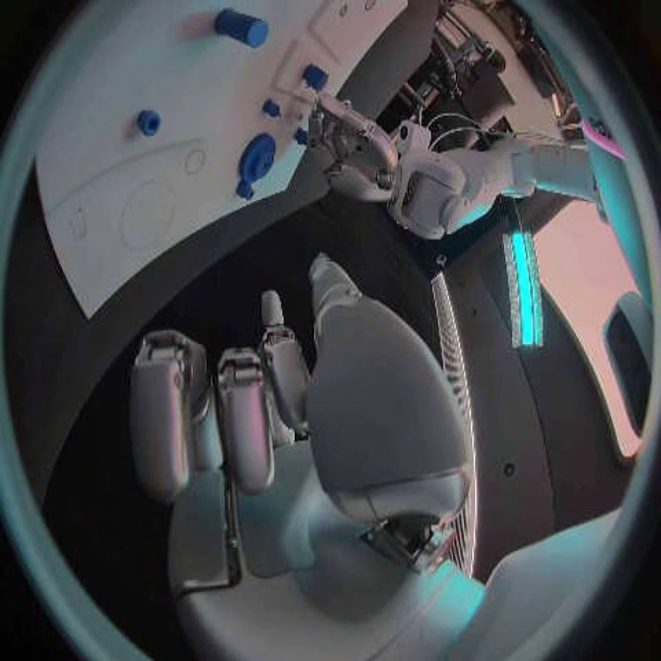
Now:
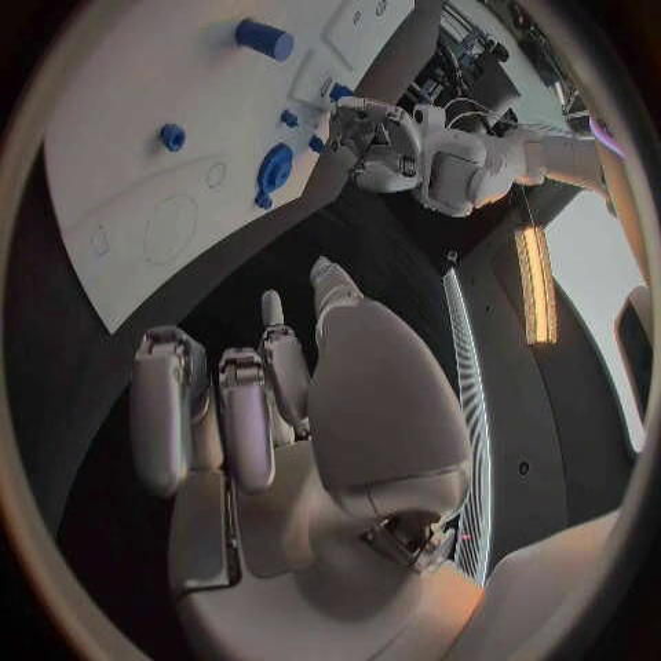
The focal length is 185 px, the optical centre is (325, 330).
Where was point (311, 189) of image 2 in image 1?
[298, 181]
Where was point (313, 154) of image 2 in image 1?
[298, 147]
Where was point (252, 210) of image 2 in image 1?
[233, 199]
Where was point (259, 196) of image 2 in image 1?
[240, 185]
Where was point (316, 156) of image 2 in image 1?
[302, 148]
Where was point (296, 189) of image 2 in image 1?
[281, 181]
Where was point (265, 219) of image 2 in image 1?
[247, 210]
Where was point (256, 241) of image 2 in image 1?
[239, 232]
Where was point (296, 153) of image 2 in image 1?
[280, 144]
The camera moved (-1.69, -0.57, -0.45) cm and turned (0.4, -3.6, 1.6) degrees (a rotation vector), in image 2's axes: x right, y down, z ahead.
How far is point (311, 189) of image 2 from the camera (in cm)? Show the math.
In image 1: (298, 181)
Lens distortion: too large to triangulate
Depth: about 43.1 cm
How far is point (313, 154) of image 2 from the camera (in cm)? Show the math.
In image 1: (298, 147)
Lens distortion: small
Corrected for the turn = (298, 147) rotated by (-0.4, 3.6, -1.6) degrees = (305, 152)
Shift in x = 305 - 313 = -8 px, too small to triangulate
Depth: about 28.7 cm
